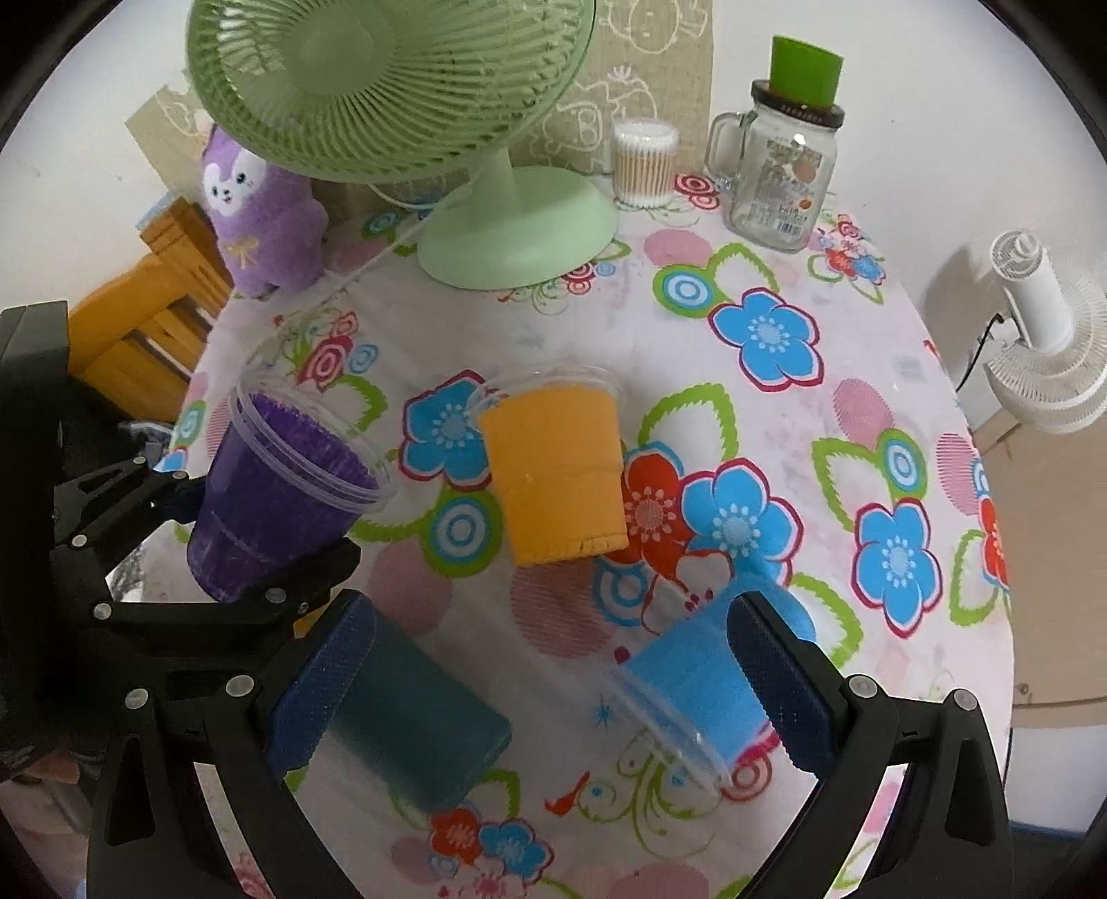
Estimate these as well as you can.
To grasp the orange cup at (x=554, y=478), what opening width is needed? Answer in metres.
0.059 metres
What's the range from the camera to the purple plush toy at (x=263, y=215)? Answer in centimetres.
26.7 centimetres
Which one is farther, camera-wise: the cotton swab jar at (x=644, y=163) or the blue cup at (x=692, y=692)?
the cotton swab jar
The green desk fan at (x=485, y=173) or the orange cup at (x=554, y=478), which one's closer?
the orange cup
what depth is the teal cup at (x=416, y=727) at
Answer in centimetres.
14.8 centimetres
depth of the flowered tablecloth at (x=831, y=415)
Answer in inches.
9.1 inches
